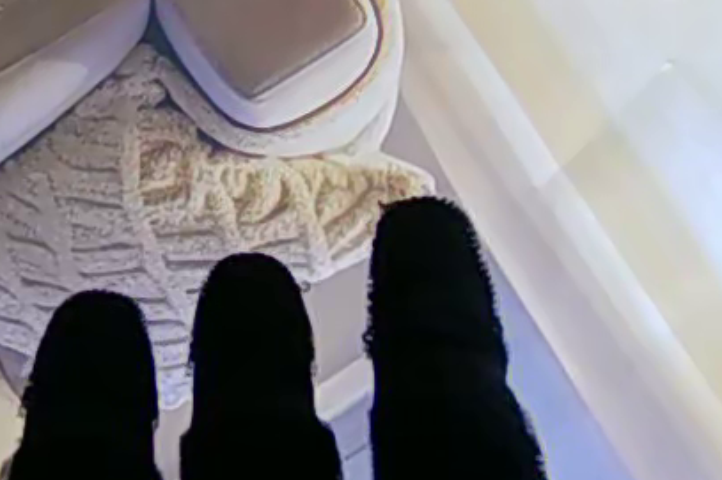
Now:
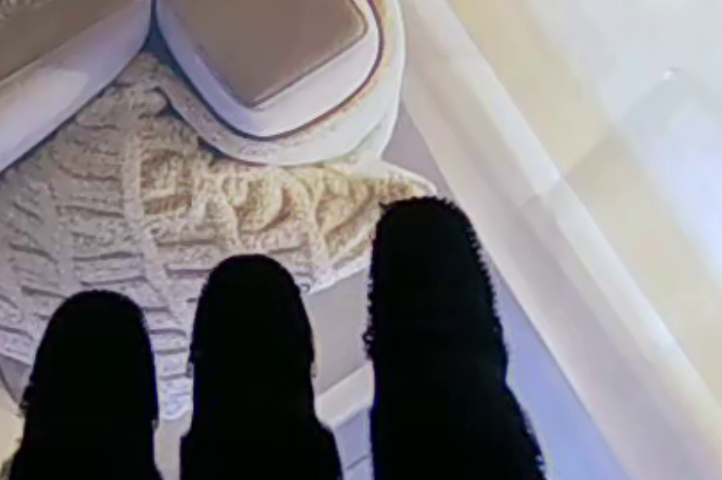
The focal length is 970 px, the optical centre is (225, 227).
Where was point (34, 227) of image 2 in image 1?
[33, 218]
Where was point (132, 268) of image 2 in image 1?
[130, 259]
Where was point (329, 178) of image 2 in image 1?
[327, 169]
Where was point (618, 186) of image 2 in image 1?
[615, 178]
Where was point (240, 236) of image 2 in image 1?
[238, 227]
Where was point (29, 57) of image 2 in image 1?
[28, 48]
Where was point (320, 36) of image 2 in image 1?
[318, 27]
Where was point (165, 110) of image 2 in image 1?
[164, 102]
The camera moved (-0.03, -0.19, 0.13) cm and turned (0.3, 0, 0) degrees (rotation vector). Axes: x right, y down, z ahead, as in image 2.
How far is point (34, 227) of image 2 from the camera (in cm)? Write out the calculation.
Same point in image 1: (33, 218)
Lens distortion: small
Without the rotation = (33, 218) rotated by (-0.3, 0, 0) degrees = (33, 223)
Shift in y = 223 - 227 = -4 px, too small to triangulate
Depth by eye ≈ 50.4 cm
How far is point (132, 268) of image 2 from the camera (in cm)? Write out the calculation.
Same point in image 1: (130, 259)
Lens distortion: small
Without the rotation = (130, 259) rotated by (-0.3, 0, 0) degrees = (130, 264)
Shift in y = 264 - 268 = -4 px, too small to triangulate
Depth by eye ≈ 48.8 cm
